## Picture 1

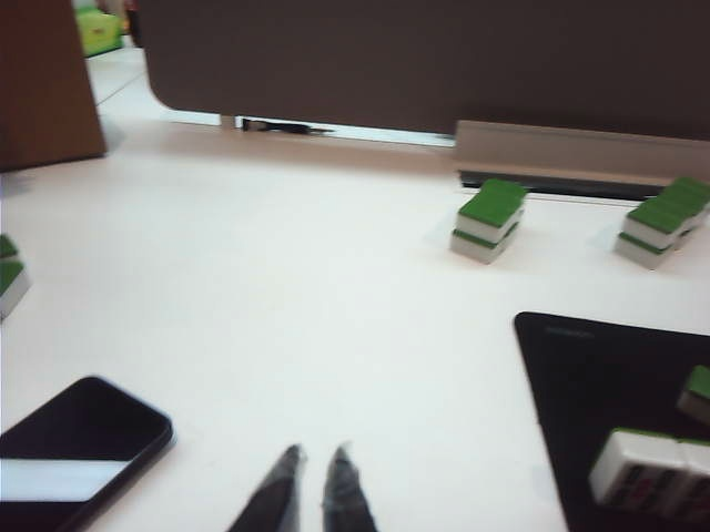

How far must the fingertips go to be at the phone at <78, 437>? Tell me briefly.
The phone at <78, 437> sits 238 mm from the gripper's fingertips.
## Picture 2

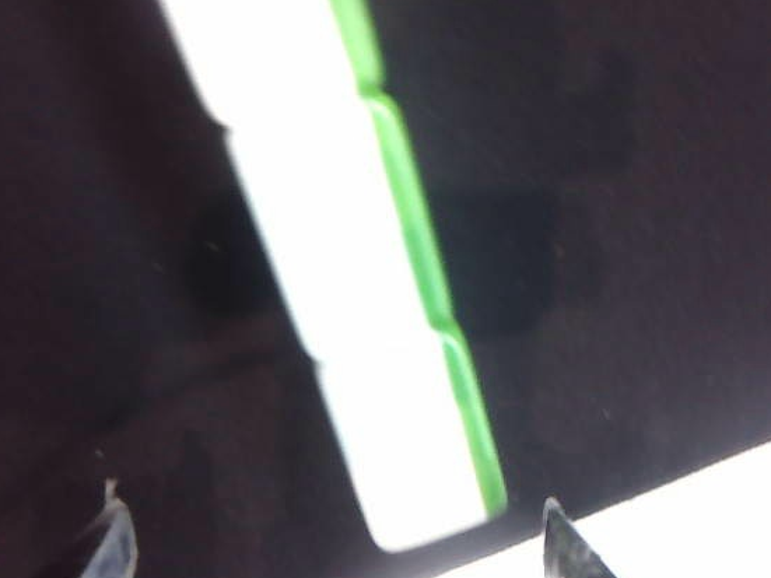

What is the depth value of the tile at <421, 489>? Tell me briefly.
The tile at <421, 489> sits 93 mm from the camera.
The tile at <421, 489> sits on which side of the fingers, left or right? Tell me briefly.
The lateral correction needed for the tile at <421, 489> is to the right.
